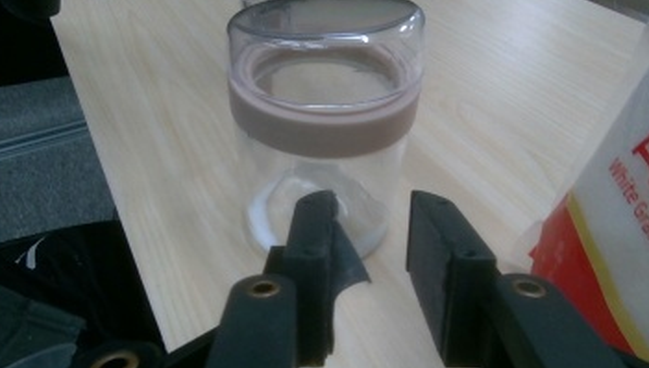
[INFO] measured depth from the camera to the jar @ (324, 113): 140mm
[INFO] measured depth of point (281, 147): 150mm
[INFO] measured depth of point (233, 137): 277mm
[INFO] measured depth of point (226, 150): 267mm
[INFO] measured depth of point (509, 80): 352mm
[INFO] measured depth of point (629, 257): 121mm
